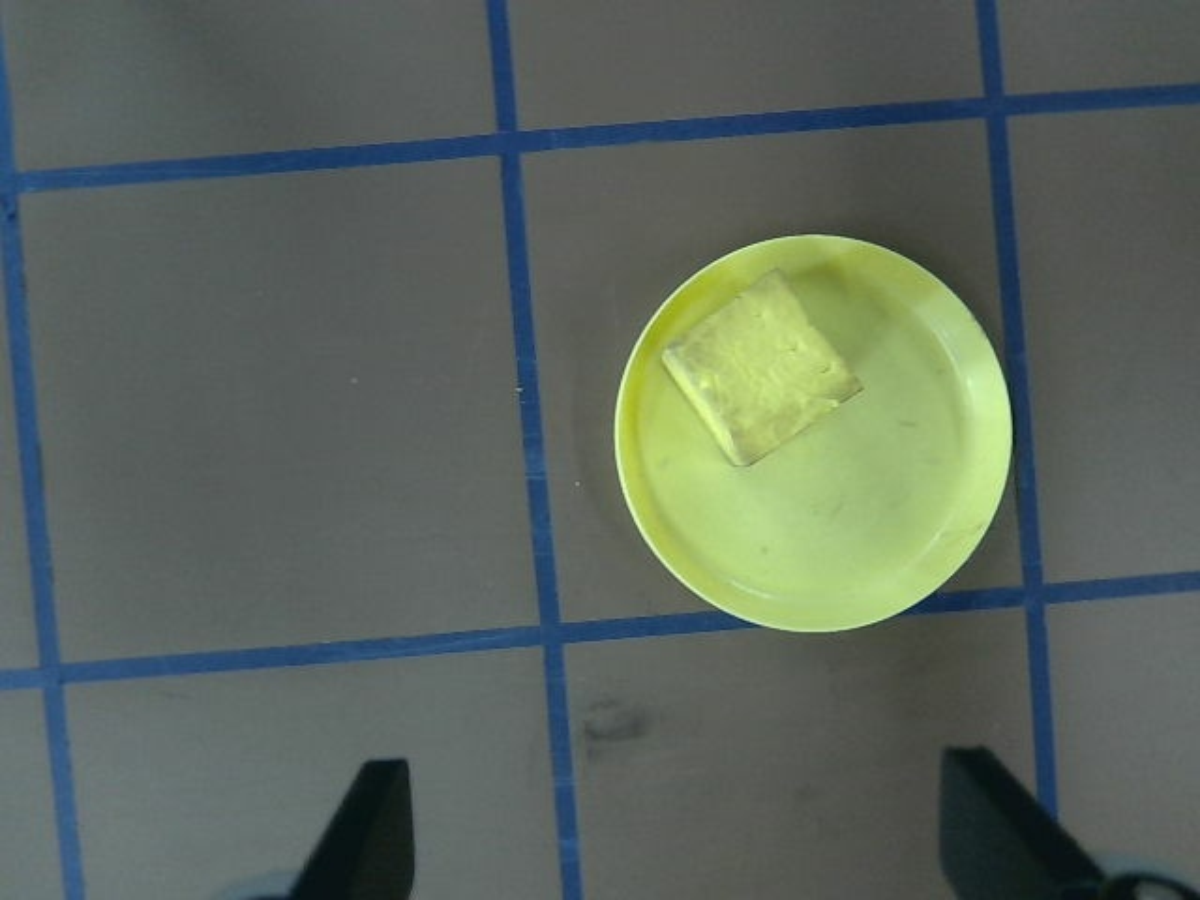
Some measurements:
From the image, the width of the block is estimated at 61 mm.
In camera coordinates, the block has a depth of 359 mm.
